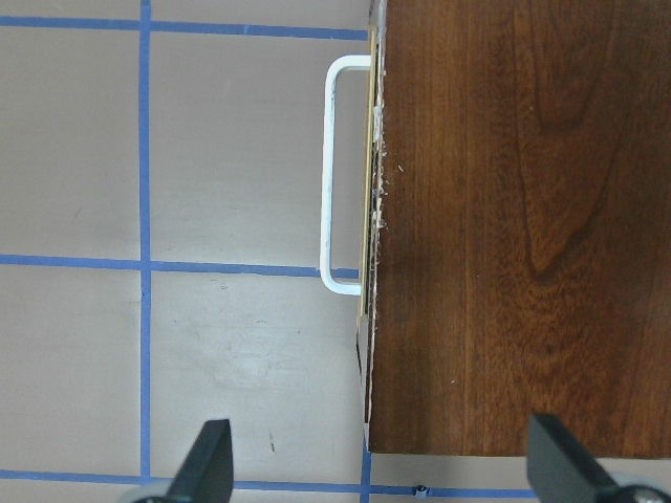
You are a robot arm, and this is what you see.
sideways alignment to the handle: 0.1 in left
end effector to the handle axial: 7.6 in
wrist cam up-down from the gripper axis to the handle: 6.6 in up
